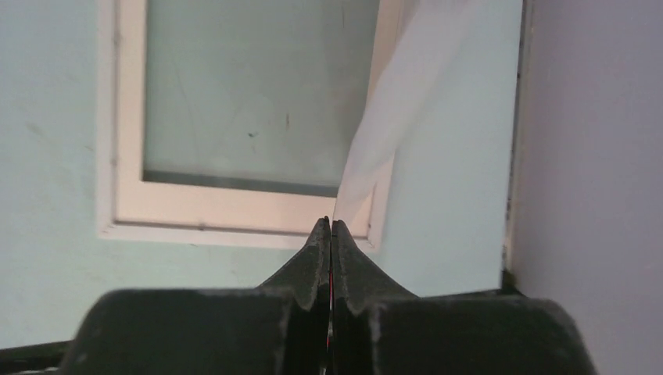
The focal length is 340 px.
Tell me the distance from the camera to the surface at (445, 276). 20.2 in
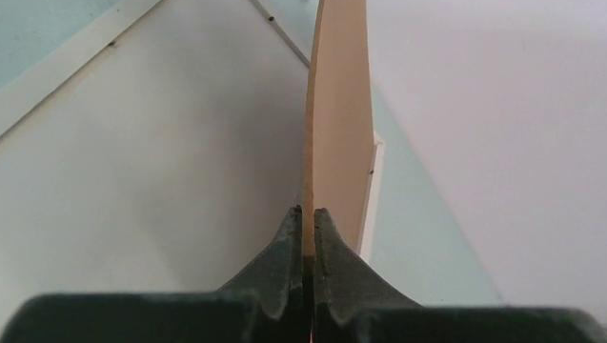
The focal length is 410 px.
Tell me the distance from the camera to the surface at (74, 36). 12.1 in
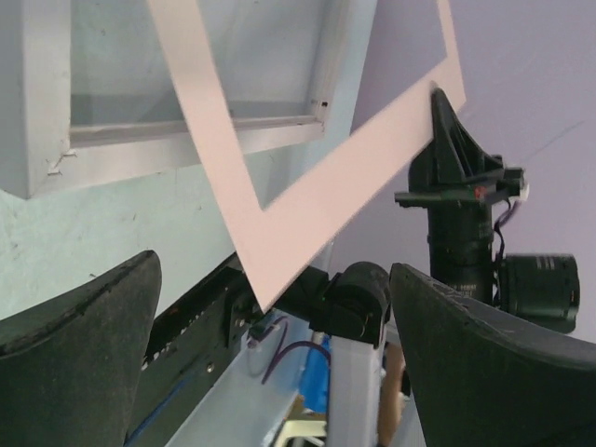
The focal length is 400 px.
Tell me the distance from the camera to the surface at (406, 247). 29.5 in
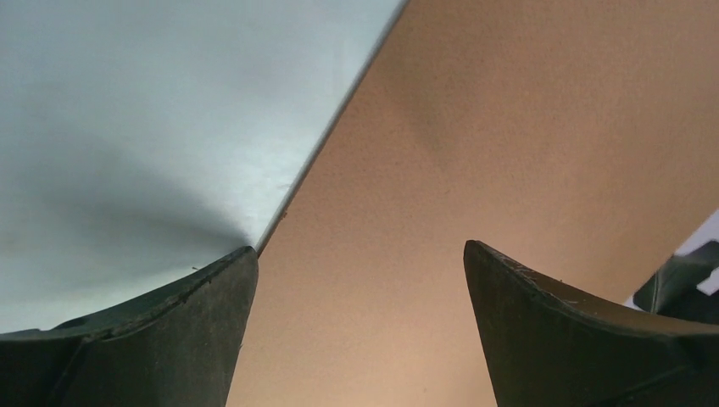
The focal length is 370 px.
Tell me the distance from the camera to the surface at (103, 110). 3.4 in
